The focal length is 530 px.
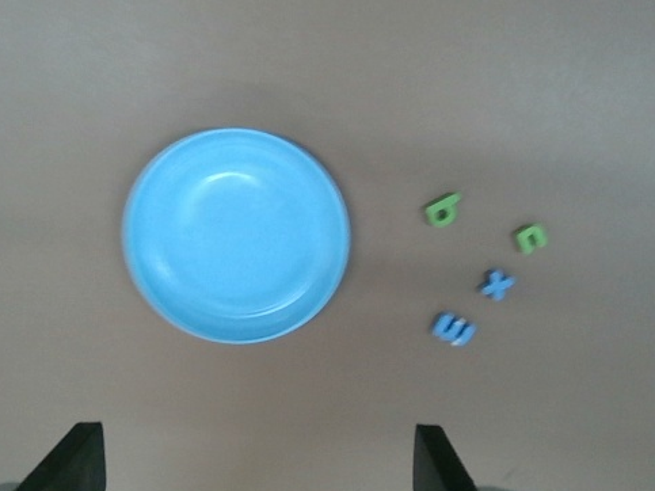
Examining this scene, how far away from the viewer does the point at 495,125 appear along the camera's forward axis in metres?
0.491

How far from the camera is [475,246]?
519mm

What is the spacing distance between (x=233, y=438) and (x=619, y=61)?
519mm

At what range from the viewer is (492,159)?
1.635 ft

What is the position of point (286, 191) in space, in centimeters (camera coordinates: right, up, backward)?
(-3.8, 4.9, -48.2)

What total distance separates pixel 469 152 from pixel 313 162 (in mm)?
148

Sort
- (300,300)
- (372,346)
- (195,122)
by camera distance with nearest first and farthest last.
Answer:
(195,122)
(300,300)
(372,346)

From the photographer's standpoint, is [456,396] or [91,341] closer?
[91,341]

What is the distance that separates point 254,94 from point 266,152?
0.172 ft

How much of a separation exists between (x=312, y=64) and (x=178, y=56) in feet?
0.383

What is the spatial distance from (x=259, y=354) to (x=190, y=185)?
0.183 m

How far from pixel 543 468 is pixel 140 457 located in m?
0.443

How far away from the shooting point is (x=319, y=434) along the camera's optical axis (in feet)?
1.828

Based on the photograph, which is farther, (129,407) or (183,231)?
(129,407)

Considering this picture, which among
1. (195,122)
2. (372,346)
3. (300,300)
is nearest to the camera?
(195,122)

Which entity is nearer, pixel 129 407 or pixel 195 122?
pixel 195 122

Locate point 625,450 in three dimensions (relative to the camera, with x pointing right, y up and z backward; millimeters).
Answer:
(329, -227, -595)

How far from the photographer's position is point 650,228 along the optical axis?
0.531 meters

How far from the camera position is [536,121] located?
0.493 m

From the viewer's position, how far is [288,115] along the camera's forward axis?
471mm

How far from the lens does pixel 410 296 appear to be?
52.5 centimetres

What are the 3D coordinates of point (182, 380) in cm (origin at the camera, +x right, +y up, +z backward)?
(-14.9, -13.9, -52.8)

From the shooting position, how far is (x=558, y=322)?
0.547m
